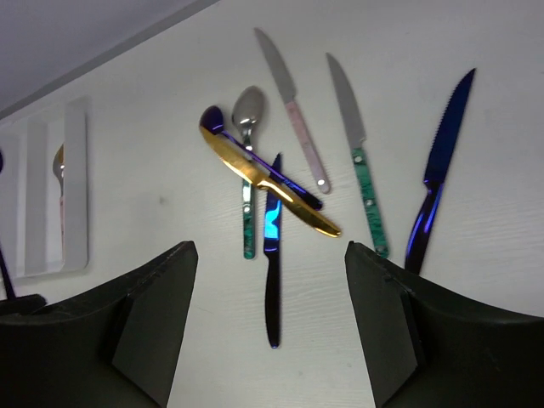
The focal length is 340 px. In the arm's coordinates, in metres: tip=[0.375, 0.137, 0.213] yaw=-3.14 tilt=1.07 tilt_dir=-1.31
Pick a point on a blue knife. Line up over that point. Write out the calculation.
Blue knife: at (272, 272)
Where the gripper would land: (359, 252)
Gap right in the picture: about -0.095 m
Gap up in the picture: about -0.022 m
Picture right, in the arm's axes = (cos(yaw), sin(yaw)) = (cos(-3.14), sin(-3.14)) = (-1.000, -0.002)
Picture up, in the arm's axes = (-sin(yaw), cos(yaw)) = (0.002, -1.000)
Move = gap right * picture right + gap up * picture up = -0.095 * (-1.000, -0.002) + (-0.022) * (0.002, -1.000) = (0.095, 0.022) m
New position = tip + move = (0.375, 0.137) + (0.095, 0.022) = (0.470, 0.159) m
Length of the move = sqrt(0.095^2 + 0.022^2) = 0.098 m
Lined up to begin with (within 0.02 m)? 0.098 >= 0.02, so no
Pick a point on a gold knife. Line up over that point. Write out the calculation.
Gold knife: at (263, 183)
Where the gripper would land: (359, 252)
Gap right in the picture: about -0.101 m
Gap up in the picture: about 0.077 m
Picture right, in the arm's axes = (cos(yaw), sin(yaw)) = (cos(-3.14), sin(-3.14)) = (-1.000, -0.002)
Picture up, in the arm's axes = (-sin(yaw), cos(yaw)) = (0.002, -1.000)
Move = gap right * picture right + gap up * picture up = -0.101 * (-1.000, -0.002) + 0.077 * (0.002, -1.000) = (0.101, -0.077) m
New position = tip + move = (0.375, 0.137) + (0.101, -0.077) = (0.476, 0.060) m
Length of the move = sqrt(0.101^2 + (-0.077)^2) = 0.127 m
Lined up to begin with (within 0.02 m)? 0.127 >= 0.02, so no
